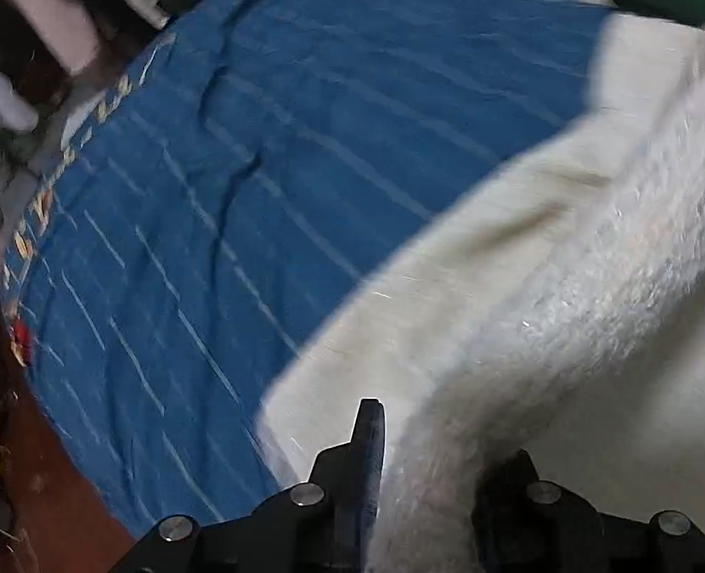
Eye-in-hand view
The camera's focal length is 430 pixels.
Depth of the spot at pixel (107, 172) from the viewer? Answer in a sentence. That's 18.3 inches.
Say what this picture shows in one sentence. A black two-jawed gripper holds a fold of fuzzy, off-white fabric over a wrinkled blue cloth with thin pale stripes.
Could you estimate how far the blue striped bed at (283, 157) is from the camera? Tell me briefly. About 14.1 inches.
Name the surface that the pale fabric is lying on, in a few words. A blue cloth with pale stripes
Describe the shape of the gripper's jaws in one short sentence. The jaws are angular and stepped, narrowing towards their tips.
